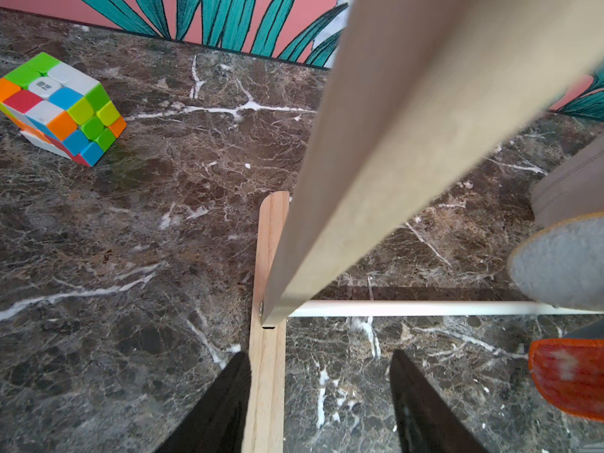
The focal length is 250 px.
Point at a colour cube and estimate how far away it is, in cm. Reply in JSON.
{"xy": [58, 104], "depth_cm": 20.3}
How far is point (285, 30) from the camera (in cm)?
36.3
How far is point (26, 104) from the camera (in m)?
0.198
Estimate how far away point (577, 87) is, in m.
0.491
